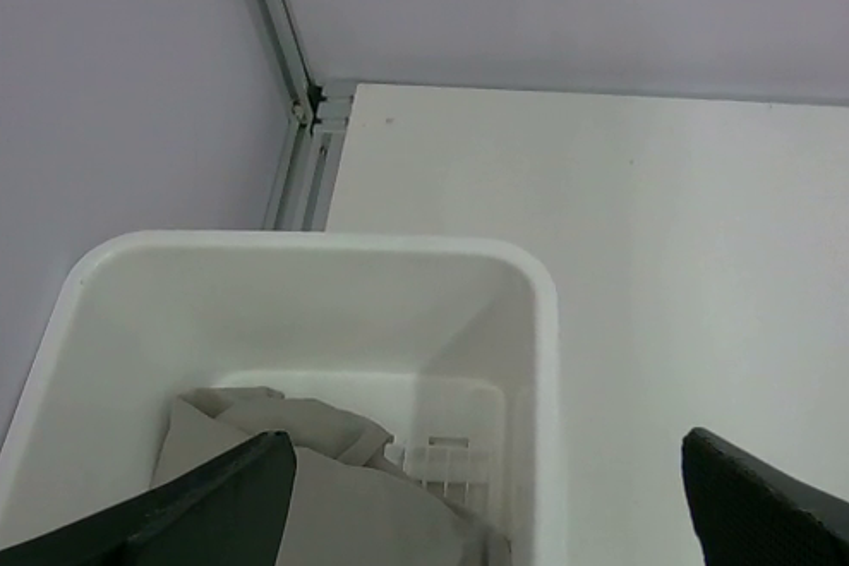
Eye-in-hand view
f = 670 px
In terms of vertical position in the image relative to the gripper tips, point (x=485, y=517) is further down.
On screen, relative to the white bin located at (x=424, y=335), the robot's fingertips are lower.
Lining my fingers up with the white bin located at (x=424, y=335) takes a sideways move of 4cm to the left.
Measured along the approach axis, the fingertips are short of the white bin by 23cm.
